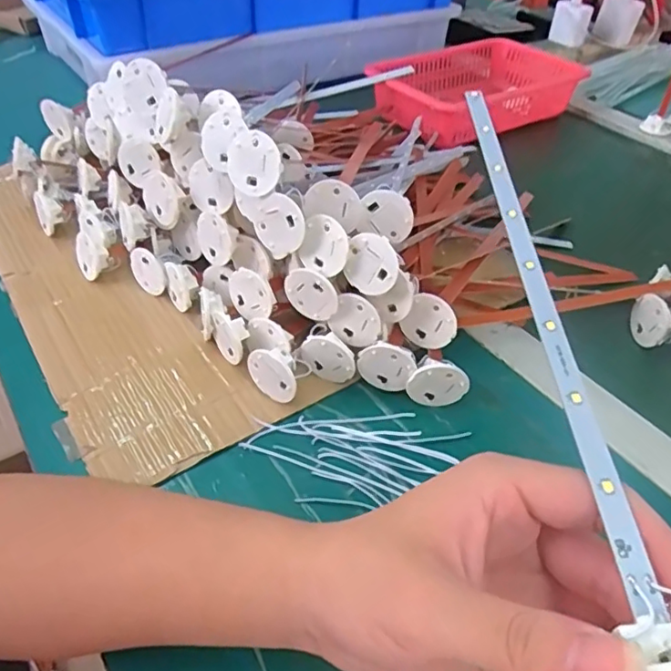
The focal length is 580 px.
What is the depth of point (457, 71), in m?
0.737
